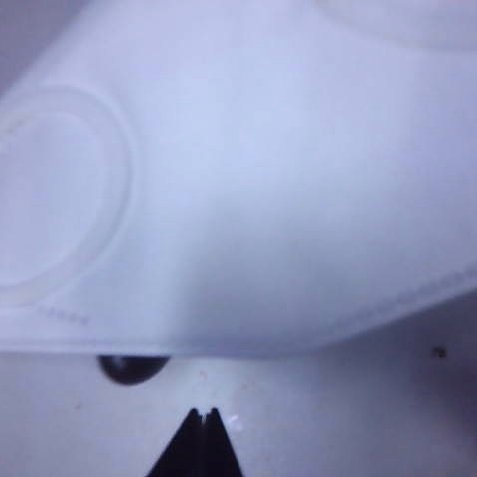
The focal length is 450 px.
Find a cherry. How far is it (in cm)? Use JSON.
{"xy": [132, 367], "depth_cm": 11.0}
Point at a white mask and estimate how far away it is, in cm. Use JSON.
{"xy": [249, 190], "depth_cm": 11.7}
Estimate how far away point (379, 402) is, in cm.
11.8
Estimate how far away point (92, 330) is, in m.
0.131
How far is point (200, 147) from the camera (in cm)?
11.8
